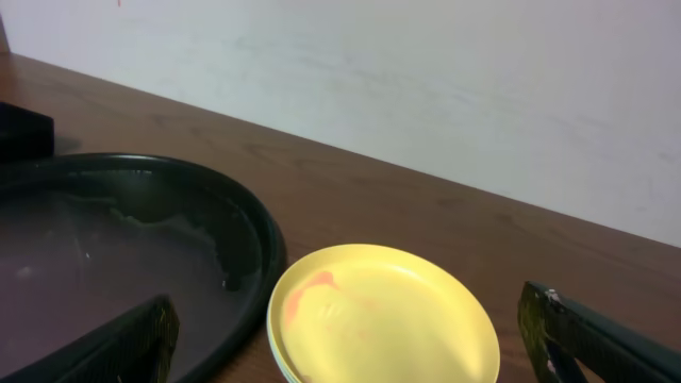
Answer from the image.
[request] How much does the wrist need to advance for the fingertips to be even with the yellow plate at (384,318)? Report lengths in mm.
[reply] 164
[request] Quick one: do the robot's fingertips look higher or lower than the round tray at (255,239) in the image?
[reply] lower
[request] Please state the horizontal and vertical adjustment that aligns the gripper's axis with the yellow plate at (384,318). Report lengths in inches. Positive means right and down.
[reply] [1.6, 6.5]
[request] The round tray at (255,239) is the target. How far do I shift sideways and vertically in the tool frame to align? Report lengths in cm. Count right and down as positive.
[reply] [-9.0, 13.2]
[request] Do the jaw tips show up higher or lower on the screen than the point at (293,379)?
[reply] higher
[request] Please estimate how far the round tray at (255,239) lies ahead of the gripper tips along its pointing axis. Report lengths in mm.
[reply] 244
